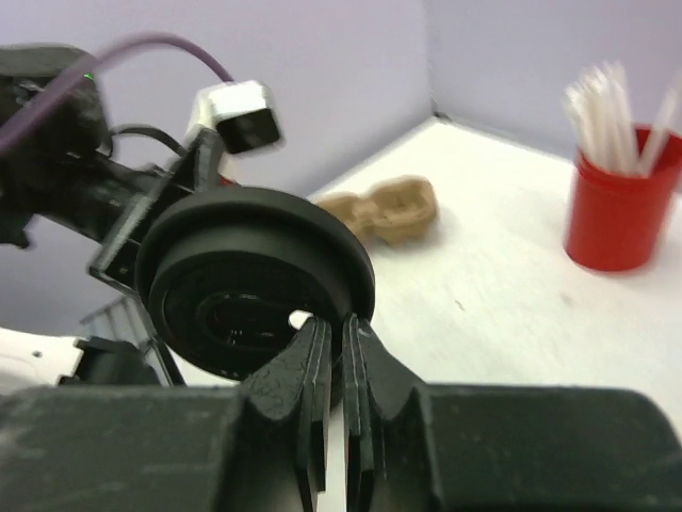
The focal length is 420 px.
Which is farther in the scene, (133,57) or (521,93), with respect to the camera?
(521,93)

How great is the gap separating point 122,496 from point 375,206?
631 millimetres

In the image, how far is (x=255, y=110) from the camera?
0.27 metres

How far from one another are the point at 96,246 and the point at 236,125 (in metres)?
0.53

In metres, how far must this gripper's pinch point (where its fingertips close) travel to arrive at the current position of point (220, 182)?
0.14

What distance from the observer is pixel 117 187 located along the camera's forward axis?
26.2 centimetres

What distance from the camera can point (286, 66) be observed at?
2.358ft

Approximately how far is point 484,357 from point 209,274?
1.407 ft

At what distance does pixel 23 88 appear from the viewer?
233 mm

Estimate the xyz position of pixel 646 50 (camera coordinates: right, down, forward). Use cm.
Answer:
(40.6, -26.9, 54.8)

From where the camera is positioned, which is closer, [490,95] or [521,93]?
[521,93]

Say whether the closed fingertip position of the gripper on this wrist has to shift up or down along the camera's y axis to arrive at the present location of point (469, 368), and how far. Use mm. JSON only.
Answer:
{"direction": "down", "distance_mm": 113}

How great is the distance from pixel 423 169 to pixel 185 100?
435 mm

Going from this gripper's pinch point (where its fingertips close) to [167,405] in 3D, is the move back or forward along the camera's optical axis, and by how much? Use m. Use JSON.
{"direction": "back", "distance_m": 0.118}

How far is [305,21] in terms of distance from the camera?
0.70 meters

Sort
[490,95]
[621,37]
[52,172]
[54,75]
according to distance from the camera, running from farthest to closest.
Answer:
[490,95] > [621,37] > [52,172] > [54,75]

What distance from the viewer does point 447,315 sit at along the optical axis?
1.793 ft

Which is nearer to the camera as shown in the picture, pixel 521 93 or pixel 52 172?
pixel 52 172

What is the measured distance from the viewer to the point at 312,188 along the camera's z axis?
0.86m

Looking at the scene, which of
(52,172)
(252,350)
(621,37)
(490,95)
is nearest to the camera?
(252,350)

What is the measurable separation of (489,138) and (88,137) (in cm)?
74.1

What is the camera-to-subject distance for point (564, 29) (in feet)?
2.03

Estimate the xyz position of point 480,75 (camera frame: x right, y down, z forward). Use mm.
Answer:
(269, -341, 794)

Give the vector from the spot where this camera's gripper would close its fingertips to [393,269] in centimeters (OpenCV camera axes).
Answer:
(8.5, 0.4, 48.2)

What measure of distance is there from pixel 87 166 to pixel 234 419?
29.2cm

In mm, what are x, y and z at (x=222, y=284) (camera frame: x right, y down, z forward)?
(-38, 10, 137)

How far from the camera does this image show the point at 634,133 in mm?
489
